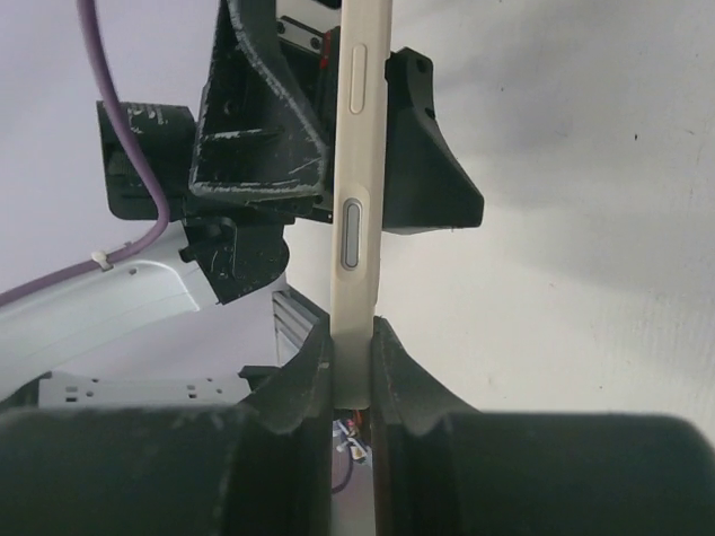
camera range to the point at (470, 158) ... 319 millimetres
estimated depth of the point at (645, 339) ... 227 millimetres
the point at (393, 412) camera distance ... 71 millimetres
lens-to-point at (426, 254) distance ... 384 millimetres
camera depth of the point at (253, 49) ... 169 millimetres
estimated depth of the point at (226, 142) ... 191 millimetres
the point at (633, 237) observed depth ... 225 millimetres
